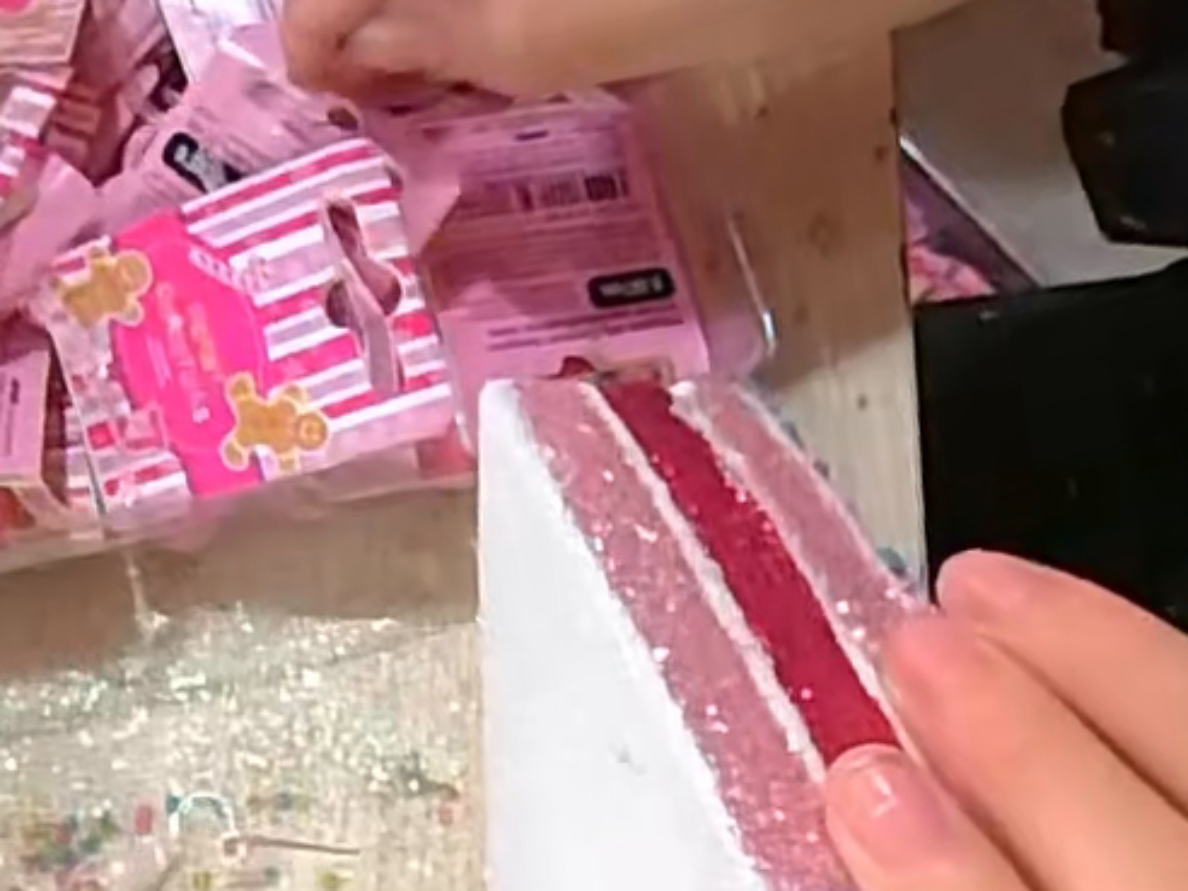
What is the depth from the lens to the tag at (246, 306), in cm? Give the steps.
Edges: (69, 394), (421, 279)
Real span across the line of sight ≈ 5.7 cm
Span in the image = √((421 − 69)² + (394 − 279)²) = 370 px
Focal length ≈ 1450 px
Distance = focal length × real span / span in the image = 1450 × 5.7 / 370 = 22.3 cm
